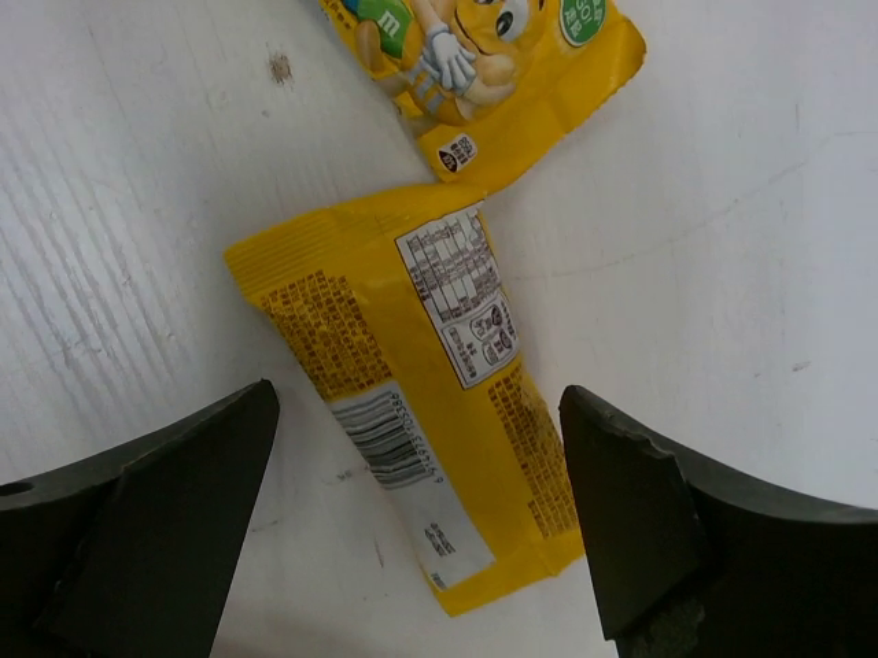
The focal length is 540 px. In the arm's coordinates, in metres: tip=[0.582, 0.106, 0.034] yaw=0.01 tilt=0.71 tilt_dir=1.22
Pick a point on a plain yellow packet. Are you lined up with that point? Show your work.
Plain yellow packet: pixel (412, 411)
Going straight down, the gripper lands at: (416, 396)
Gap right in the image ≈ -0.004 m
Gap up in the image ≈ 0.000 m
Image right, in the arm's axes = (cos(yaw), sin(yaw)) = (cos(0.01), sin(0.01)) = (1.000, 0.010)
Image up, in the arm's axes = (-sin(yaw), cos(yaw)) = (-0.010, 1.000)
Move = gap right × image right + gap up × image up = -0.004 × (1.000, 0.010) + 0.000 × (-0.010, 1.000) = (-0.004, 0.000) m
Goal = tip + move = (0.582, 0.106) + (-0.004, 0.000) = (0.578, 0.106) m
Distance to move = √((-0.004)² + 0.000²) = 0.004 m
Lined up (within 0.02 m)? 0.004 < 0.02, so yes
